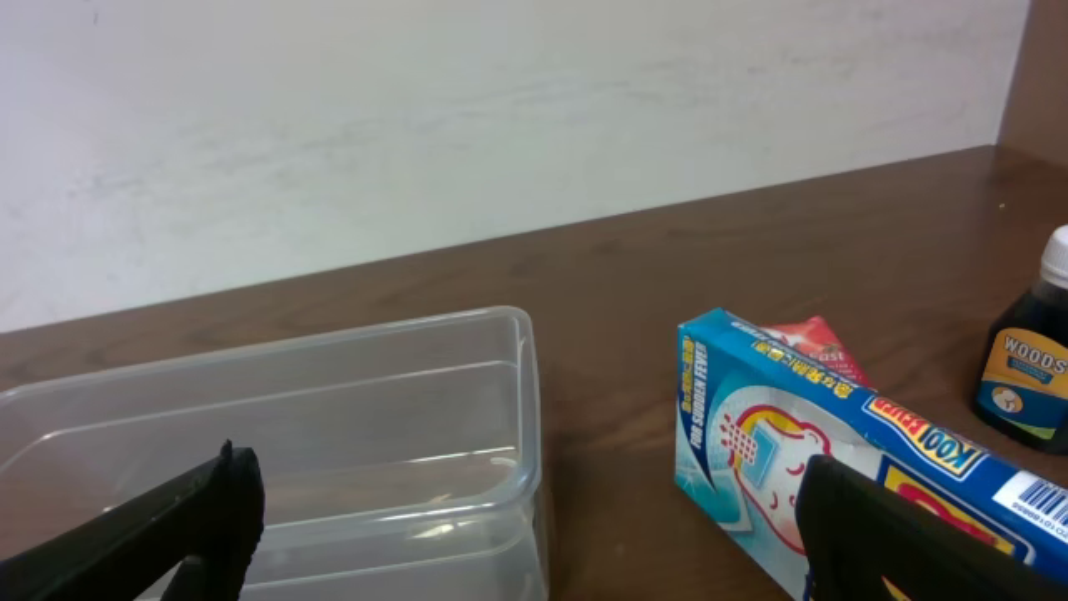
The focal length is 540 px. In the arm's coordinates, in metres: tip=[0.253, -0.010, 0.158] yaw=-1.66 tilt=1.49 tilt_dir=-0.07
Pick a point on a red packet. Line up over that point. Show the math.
Red packet: at (810, 336)
Spot straight below the gripper: below the picture
Gap right in the picture ~ 0.143 m
Gap up in the picture ~ 0.214 m
Picture right, in the arm's axes = (cos(yaw), sin(yaw)) = (cos(-1.66), sin(-1.66)) = (-0.089, -0.996)
Picture up, in the arm's axes = (-sin(yaw), cos(yaw)) = (0.996, -0.089)
Move = gap right * picture right + gap up * picture up = 0.143 * (-0.089, -0.996) + 0.214 * (0.996, -0.089) = (0.200, -0.161) m
Goal = tip + move = (0.253, -0.010) + (0.200, -0.161) = (0.453, -0.171) m
Distance to move = sqrt(0.200**2 + (-0.161)**2) = 0.257 m
Already lined up (within 0.02 m)? 0.257 >= 0.02, so no
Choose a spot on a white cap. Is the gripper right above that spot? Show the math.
White cap: at (1055, 257)
Spot straight below the gripper: below the picture
Gap right in the picture ~ 0.220 m
Gap up in the picture ~ 0.152 m
Picture right, in the arm's axes = (cos(yaw), sin(yaw)) = (cos(-1.66), sin(-1.66)) = (-0.089, -0.996)
Picture up, in the arm's axes = (-sin(yaw), cos(yaw)) = (0.996, -0.089)
Move = gap right * picture right + gap up * picture up = 0.220 * (-0.089, -0.996) + 0.152 * (0.996, -0.089) = (0.132, -0.233) m
Goal = tip + move = (0.253, -0.010) + (0.132, -0.233) = (0.385, -0.243) m
Distance to move = sqrt(0.132**2 + (-0.233)**2) = 0.268 m
Lined up (within 0.02 m)? 0.268 >= 0.02, so no
